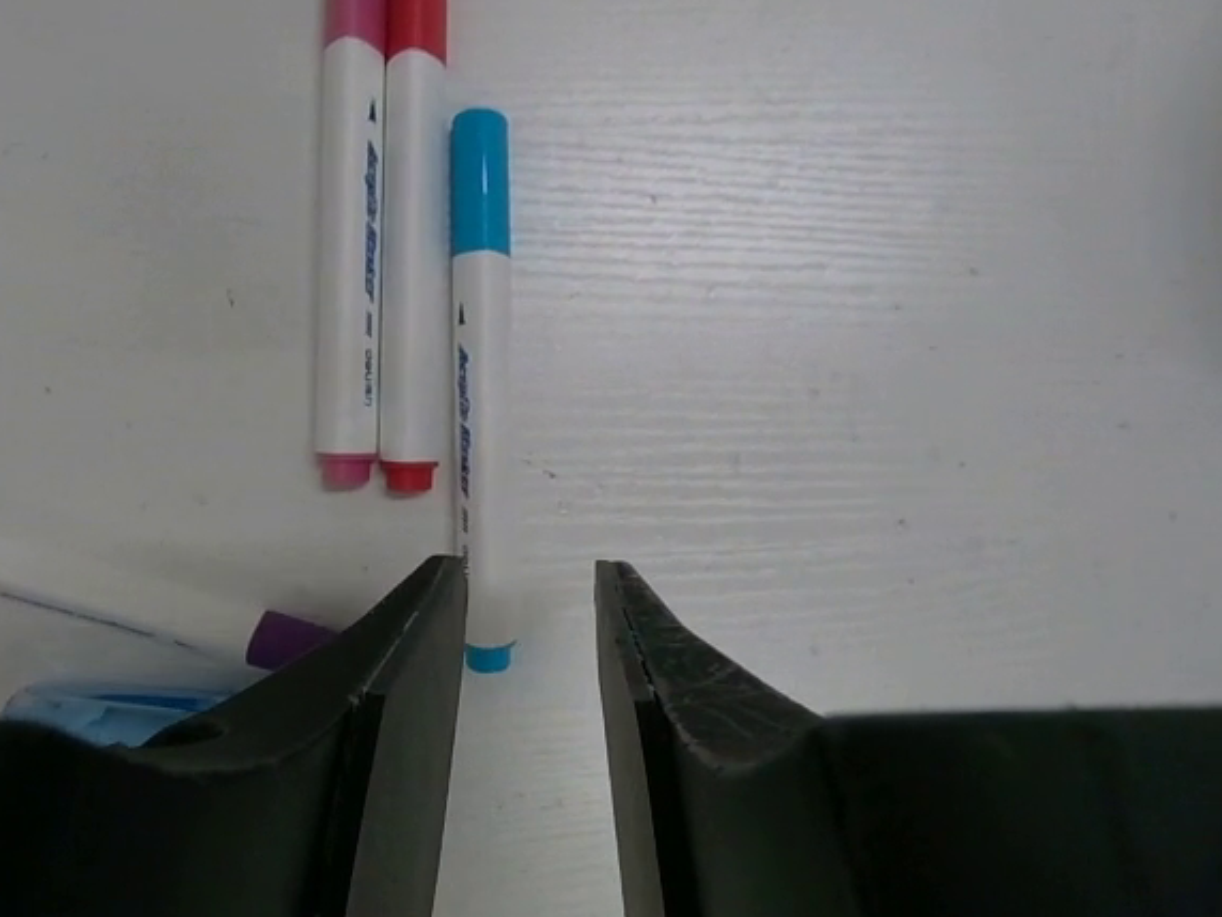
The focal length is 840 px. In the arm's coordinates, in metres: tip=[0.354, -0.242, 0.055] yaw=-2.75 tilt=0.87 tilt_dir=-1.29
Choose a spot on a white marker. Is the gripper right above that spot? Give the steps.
White marker: at (479, 210)
Spot straight below the gripper: (512, 551)
Error right in the picture ≈ -0.007 m
Error up in the picture ≈ 0.074 m
Picture right, in the arm's axes = (cos(yaw), sin(yaw)) = (cos(-2.75), sin(-2.75)) = (-0.924, -0.382)
Picture up, in the arm's axes = (-sin(yaw), cos(yaw)) = (0.382, -0.924)
Move = error right * picture right + error up * picture up = -0.007 * (-0.924, -0.382) + 0.074 * (0.382, -0.924) = (0.035, -0.066) m
New position = tip + move = (0.354, -0.242) + (0.035, -0.066) = (0.389, -0.308) m
Length of the move = sqrt(0.035^2 + (-0.066)^2) = 0.075 m
Lined up (within 0.02 m)? 0.075 >= 0.02, so no
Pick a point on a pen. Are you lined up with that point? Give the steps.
Pen: at (413, 434)
Spot straight below the gripper: (512, 551)
Error right in the picture ≈ -0.022 m
Error up in the picture ≈ 0.026 m
Picture right, in the arm's axes = (cos(yaw), sin(yaw)) = (cos(-2.75), sin(-2.75)) = (-0.924, -0.382)
Picture up, in the arm's axes = (-sin(yaw), cos(yaw)) = (0.382, -0.924)
Move = error right * picture right + error up * picture up = -0.022 * (-0.924, -0.382) + 0.026 * (0.382, -0.924) = (0.030, -0.016) m
New position = tip + move = (0.354, -0.242) + (0.030, -0.016) = (0.384, -0.258) m
Length of the move = sqrt(0.030^2 + (-0.016)^2) = 0.034 m
Lined up (within 0.02 m)? 0.034 >= 0.02, so no
